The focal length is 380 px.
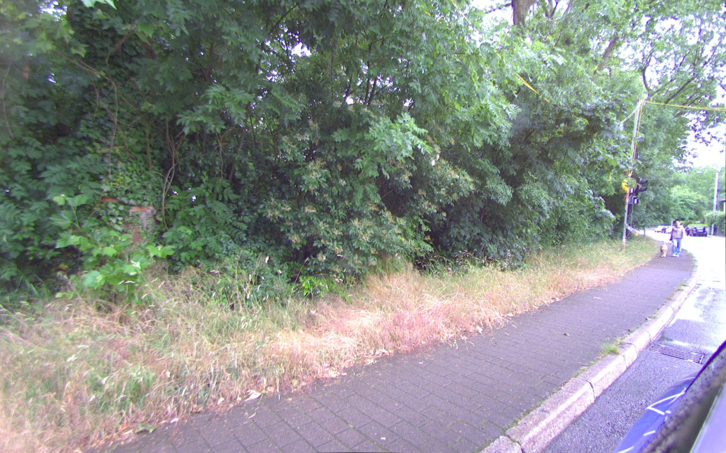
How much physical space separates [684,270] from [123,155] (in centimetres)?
1434

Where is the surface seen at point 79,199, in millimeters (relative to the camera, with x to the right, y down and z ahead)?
(-2499, -198, 3368)

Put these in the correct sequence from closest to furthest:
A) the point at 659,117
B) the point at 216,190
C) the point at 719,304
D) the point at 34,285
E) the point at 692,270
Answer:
1. the point at 34,285
2. the point at 216,190
3. the point at 719,304
4. the point at 692,270
5. the point at 659,117

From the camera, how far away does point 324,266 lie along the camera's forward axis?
4.96 metres

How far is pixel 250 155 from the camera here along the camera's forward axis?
4.67m

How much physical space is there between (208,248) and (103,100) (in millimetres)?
1800

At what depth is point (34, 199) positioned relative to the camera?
3.41 metres

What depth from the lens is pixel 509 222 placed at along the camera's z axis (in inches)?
346

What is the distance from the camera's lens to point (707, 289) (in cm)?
891

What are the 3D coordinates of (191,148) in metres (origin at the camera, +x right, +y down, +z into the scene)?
(-1.83, -0.78, 4.10)

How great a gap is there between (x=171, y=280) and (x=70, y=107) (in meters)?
2.01

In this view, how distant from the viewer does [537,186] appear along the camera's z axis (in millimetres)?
6767

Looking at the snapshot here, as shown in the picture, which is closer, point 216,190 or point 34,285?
point 34,285

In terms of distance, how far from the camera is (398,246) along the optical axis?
566cm

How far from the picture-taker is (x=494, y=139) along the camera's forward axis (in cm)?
681

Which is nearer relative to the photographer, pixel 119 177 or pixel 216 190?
pixel 119 177

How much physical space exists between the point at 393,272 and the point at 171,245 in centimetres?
363

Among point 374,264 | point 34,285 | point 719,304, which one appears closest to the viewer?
point 34,285

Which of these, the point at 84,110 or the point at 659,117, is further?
the point at 659,117

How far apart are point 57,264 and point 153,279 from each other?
39.6 inches

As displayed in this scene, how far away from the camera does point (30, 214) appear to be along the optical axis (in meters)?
3.26

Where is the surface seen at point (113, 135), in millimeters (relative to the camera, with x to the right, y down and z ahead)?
(-2505, -855, 3847)

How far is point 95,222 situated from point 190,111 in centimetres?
148
